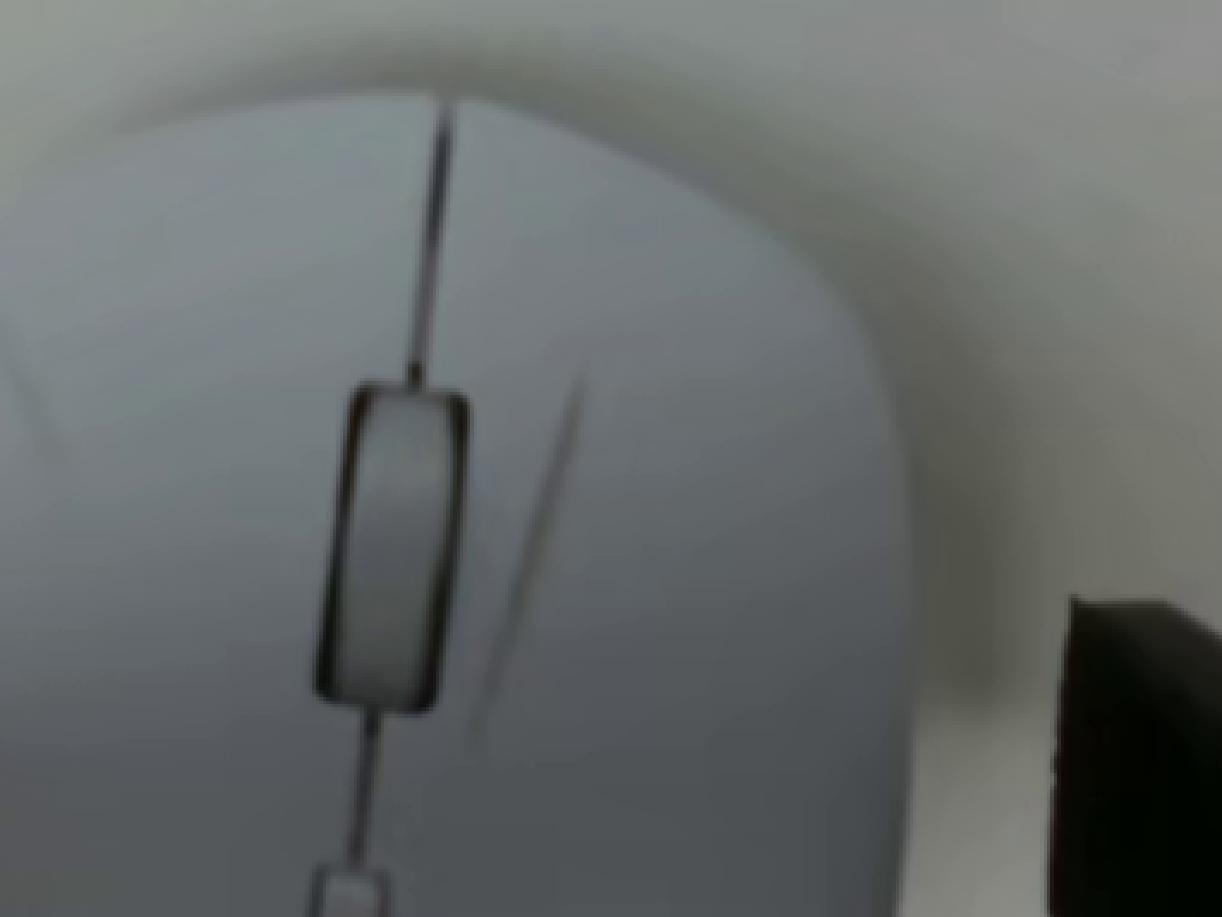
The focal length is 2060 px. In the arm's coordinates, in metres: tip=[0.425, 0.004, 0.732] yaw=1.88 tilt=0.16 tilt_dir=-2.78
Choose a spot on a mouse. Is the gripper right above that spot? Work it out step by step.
Mouse: pixel (386, 571)
Going straight down, the gripper lands at: (409, 733)
Gap right in the image ≈ -0.001 m
Gap up in the image ≈ 0.012 m
Image right, in the arm's axes = (cos(yaw), sin(yaw)) = (cos(1.88), sin(1.88)) = (-0.304, 0.953)
Image up, in the arm's axes = (-sin(yaw), cos(yaw)) = (-0.953, -0.304)
Move = gap right × image right + gap up × image up = -0.001 × (-0.304, 0.953) + 0.012 × (-0.953, -0.304) = (-0.011, -0.005) m
New position = tip + move = (0.425, 0.004) + (-0.011, -0.005) = (0.414, -0.001) m
Length of the move = √((-0.011)² + (-0.005)²) = 0.012 m
Lined up (within 0.02 m)? 0.012 < 0.02, so yes
